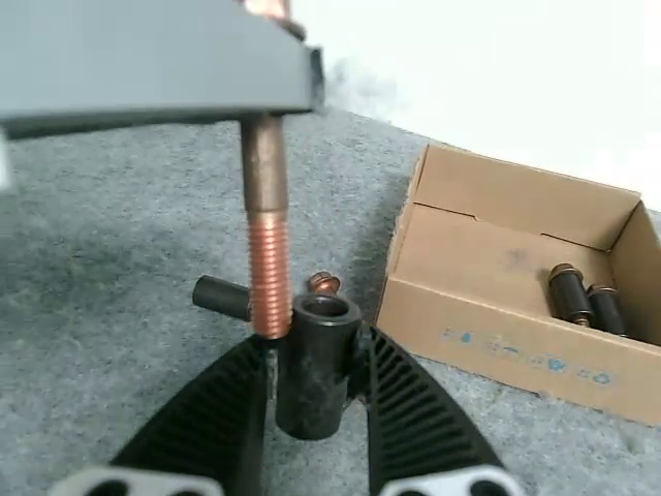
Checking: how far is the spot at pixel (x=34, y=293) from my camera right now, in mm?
The spot at pixel (x=34, y=293) sits about 258 mm away.
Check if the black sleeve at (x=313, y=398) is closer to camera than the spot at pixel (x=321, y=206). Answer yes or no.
Yes
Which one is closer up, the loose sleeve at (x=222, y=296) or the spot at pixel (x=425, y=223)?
It's the loose sleeve at (x=222, y=296).
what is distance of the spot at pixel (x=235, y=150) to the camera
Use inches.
About 15.8 in.
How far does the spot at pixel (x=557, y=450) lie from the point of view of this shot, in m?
Estimated at 0.222 m.
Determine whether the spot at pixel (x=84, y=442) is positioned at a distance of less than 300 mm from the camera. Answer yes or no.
Yes
